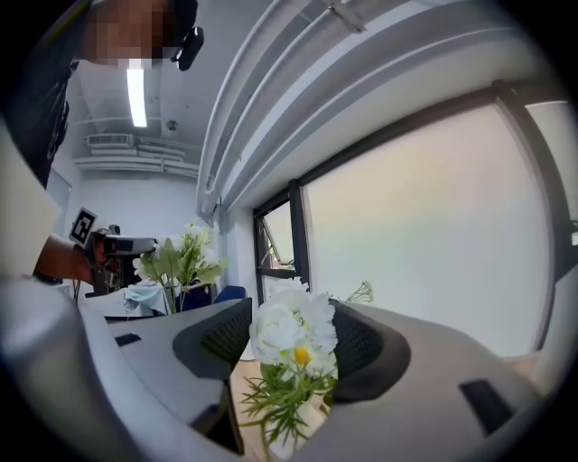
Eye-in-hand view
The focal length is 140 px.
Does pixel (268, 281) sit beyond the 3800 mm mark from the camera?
No.
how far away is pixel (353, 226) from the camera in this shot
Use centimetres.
Roughly 83.4 cm.
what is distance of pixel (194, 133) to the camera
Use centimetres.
Roughly 144.3 cm.
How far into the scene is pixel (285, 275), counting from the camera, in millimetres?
Roughly 1273 mm.
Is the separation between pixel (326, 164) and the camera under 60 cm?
No.
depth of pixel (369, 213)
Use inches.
Roughly 29.4 in.
